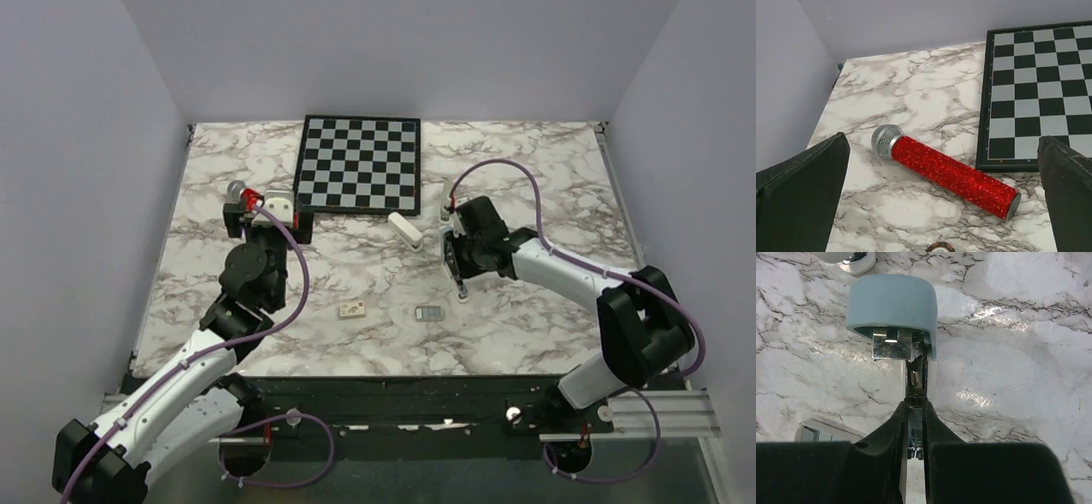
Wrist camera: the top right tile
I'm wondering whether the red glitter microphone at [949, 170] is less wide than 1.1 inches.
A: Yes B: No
B

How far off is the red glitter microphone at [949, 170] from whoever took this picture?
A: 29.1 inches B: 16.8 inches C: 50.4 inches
B

